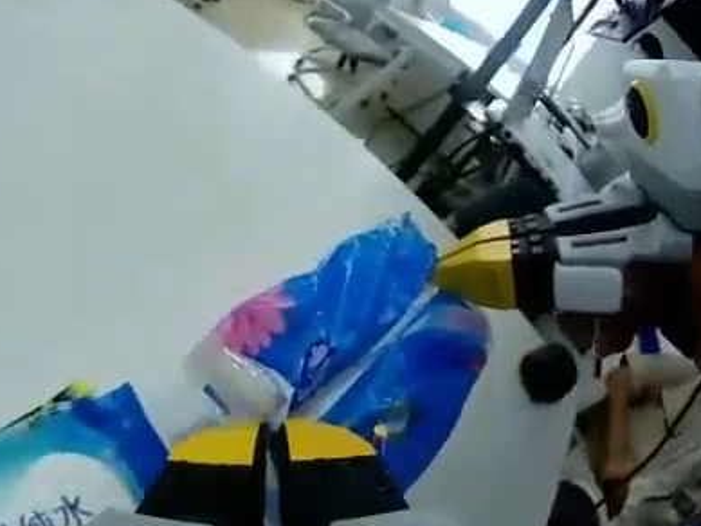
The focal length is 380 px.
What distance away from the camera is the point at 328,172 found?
38.4cm

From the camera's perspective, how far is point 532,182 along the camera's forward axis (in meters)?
0.49

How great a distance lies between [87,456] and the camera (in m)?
0.12

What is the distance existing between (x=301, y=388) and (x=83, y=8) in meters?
0.61

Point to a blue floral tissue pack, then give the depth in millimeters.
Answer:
(332,317), 132 millimeters

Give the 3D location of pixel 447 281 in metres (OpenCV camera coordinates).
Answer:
(0.047, 0.009, 0.177)

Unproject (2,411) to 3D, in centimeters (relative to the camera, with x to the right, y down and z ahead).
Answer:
(-17.0, 8.1, 12.1)

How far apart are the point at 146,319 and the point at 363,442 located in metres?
0.16

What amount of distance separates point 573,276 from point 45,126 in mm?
375

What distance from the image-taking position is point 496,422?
0.999ft

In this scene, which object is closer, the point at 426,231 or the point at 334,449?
the point at 334,449

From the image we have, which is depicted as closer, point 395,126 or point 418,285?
point 418,285

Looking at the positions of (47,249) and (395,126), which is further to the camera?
(395,126)

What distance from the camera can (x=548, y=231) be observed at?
16.4 centimetres

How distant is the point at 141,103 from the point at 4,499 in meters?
0.35

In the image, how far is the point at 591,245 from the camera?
0.14m

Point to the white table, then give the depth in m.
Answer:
[26,182], 0.195 m

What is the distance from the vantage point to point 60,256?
0.19 m

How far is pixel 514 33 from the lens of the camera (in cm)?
51.4
